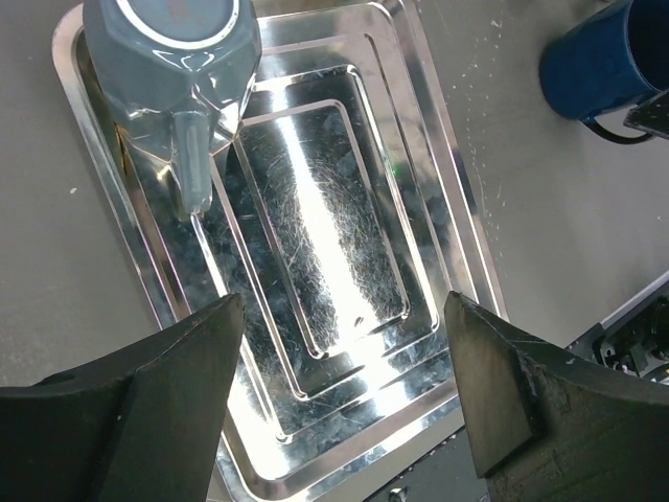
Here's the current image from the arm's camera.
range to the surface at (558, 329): 39.6 centimetres
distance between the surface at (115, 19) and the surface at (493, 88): 31.7 centimetres
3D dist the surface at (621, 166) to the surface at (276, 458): 44.9 centimetres
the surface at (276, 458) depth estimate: 28.5 centimetres
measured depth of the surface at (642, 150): 45.1 centimetres
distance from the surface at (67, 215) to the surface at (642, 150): 55.0 centimetres
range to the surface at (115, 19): 15.3 centimetres
